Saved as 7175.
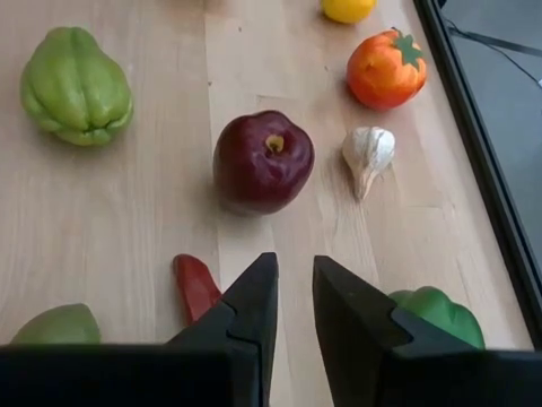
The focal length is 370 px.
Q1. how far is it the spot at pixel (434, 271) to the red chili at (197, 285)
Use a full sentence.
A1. The spot at pixel (434, 271) and the red chili at (197, 285) sit about 228 millimeters from each other.

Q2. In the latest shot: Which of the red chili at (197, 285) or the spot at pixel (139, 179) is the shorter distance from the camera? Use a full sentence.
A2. The nearer to the camera, of the red chili at (197, 285) and the spot at pixel (139, 179), is the red chili at (197, 285).

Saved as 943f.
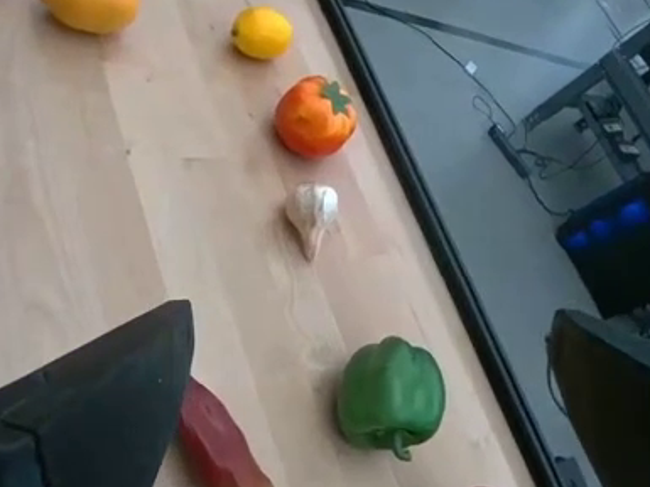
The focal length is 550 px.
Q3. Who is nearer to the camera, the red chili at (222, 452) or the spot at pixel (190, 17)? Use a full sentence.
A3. Of the two, the red chili at (222, 452) and the spot at pixel (190, 17), the one nearest the camera is the red chili at (222, 452).

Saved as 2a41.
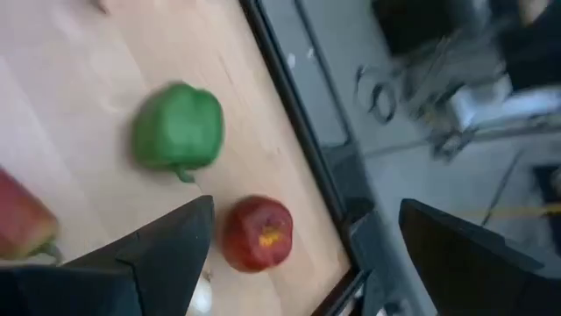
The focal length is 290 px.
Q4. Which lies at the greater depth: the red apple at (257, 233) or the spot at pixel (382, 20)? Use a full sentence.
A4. From the camera's viewpoint, the farther of the red apple at (257, 233) and the spot at pixel (382, 20) is the spot at pixel (382, 20).

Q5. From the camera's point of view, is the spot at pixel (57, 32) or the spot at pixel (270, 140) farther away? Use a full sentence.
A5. Between the spot at pixel (270, 140) and the spot at pixel (57, 32), the greater distance from the camera belongs to the spot at pixel (270, 140).

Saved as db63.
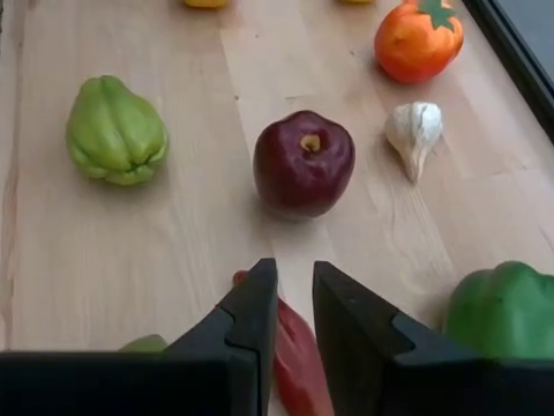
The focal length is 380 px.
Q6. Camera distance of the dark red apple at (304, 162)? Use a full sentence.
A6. Measured from the camera, the dark red apple at (304, 162) is 239 millimeters away.

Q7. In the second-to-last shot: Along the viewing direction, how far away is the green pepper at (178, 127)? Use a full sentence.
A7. The depth at the green pepper at (178, 127) is 235 millimeters.

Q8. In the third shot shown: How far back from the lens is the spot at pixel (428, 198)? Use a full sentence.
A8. The distance between the lens and the spot at pixel (428, 198) is 2355 millimeters.

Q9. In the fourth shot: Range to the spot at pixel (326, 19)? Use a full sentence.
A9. From where the picture was taken, the spot at pixel (326, 19) is about 418 millimeters away.

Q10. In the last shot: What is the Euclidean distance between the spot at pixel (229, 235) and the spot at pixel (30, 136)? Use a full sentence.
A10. distance from the spot at pixel (229, 235) to the spot at pixel (30, 136) is roughly 190 millimeters

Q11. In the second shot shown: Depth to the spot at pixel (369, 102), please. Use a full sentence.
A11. The distance between the lens and the spot at pixel (369, 102) is 654 millimeters.

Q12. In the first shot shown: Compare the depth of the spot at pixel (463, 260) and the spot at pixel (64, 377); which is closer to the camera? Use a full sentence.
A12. The nearer to the camera, of the spot at pixel (463, 260) and the spot at pixel (64, 377), is the spot at pixel (64, 377).

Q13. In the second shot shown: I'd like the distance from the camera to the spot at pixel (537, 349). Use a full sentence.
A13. In camera coordinates, the spot at pixel (537, 349) has a depth of 2046 millimeters.

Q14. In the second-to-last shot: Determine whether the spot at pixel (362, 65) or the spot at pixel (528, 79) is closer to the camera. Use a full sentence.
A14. Looking at the spot at pixel (362, 65) and the spot at pixel (528, 79), the camera sits closer to the spot at pixel (362, 65).

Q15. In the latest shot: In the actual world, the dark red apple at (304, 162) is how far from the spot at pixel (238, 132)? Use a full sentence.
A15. The distance separating the dark red apple at (304, 162) and the spot at pixel (238, 132) is roughly 116 millimeters.

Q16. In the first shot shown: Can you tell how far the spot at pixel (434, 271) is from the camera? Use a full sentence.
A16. The camera sees the spot at pixel (434, 271) at a depth of 345 millimeters.

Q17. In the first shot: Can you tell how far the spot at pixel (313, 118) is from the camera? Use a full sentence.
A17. The depth at the spot at pixel (313, 118) is 371 millimeters.

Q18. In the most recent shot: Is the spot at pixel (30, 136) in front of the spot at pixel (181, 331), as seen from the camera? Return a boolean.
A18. False

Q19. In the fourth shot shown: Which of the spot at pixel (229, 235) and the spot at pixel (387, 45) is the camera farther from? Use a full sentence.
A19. In terms of distance to the camera, between the spot at pixel (229, 235) and the spot at pixel (387, 45) the larger belongs to the spot at pixel (387, 45).

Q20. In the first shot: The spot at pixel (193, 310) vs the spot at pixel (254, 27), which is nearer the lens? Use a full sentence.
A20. The nearer to the camera, of the spot at pixel (193, 310) and the spot at pixel (254, 27), is the spot at pixel (193, 310).

